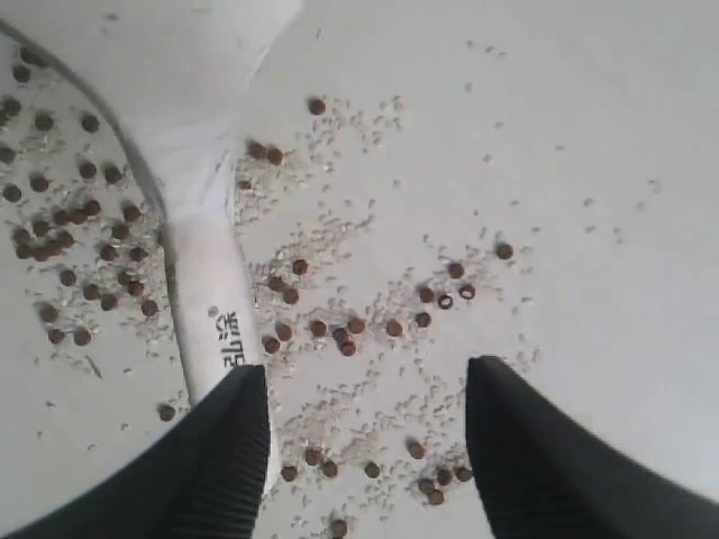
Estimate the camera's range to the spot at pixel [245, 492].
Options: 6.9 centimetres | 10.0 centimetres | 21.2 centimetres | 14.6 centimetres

10.0 centimetres

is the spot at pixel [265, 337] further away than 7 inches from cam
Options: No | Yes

Yes

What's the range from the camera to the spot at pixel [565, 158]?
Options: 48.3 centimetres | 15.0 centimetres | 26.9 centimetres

26.9 centimetres

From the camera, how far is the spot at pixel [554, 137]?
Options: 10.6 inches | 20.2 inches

10.6 inches

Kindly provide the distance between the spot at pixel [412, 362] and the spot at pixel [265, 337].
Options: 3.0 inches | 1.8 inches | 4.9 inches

3.0 inches

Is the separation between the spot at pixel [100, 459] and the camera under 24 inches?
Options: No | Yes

Yes

